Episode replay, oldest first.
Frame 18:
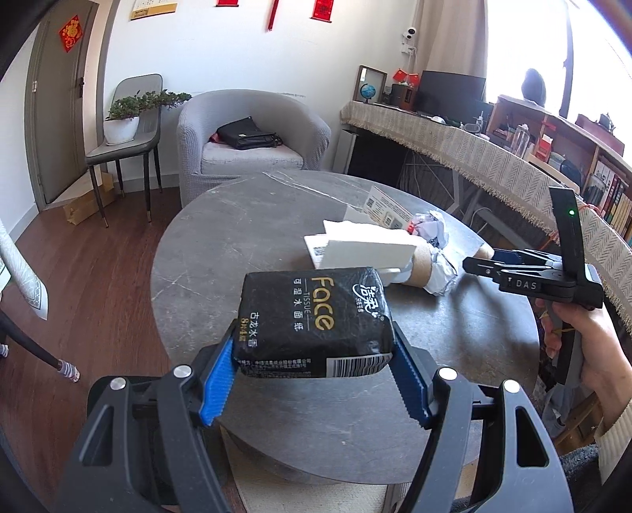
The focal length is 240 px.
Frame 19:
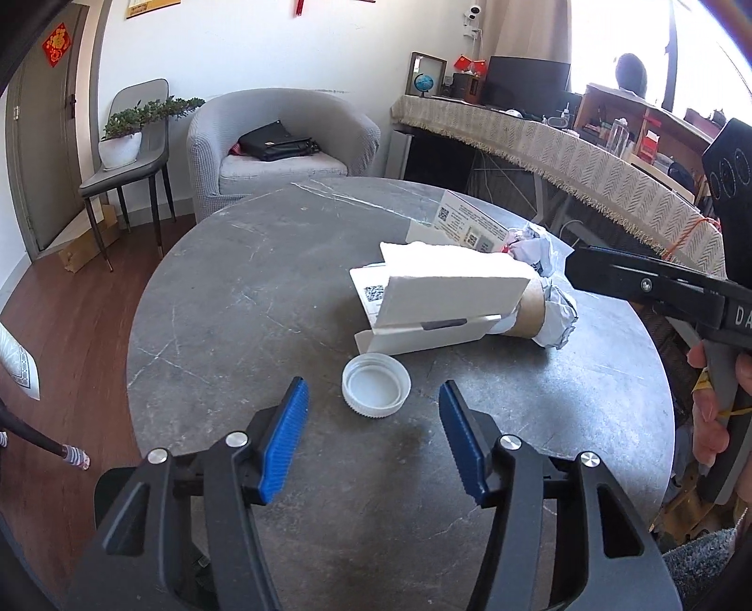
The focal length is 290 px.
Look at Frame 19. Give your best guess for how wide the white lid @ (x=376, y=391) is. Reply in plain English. I'd put it at 3.1 centimeters.
